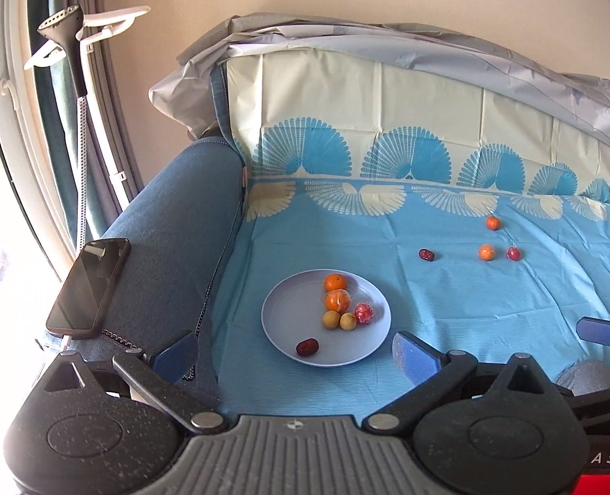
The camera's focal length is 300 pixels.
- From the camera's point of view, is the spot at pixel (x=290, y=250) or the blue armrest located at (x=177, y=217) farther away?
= spot at pixel (x=290, y=250)
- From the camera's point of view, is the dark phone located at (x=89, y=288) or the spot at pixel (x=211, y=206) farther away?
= spot at pixel (x=211, y=206)
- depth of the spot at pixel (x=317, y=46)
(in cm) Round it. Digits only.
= 65
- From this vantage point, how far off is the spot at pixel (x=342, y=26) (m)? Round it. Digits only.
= 0.65
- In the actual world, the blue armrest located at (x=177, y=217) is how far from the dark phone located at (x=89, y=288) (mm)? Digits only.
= 201
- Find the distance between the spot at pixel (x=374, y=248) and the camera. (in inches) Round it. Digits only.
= 25
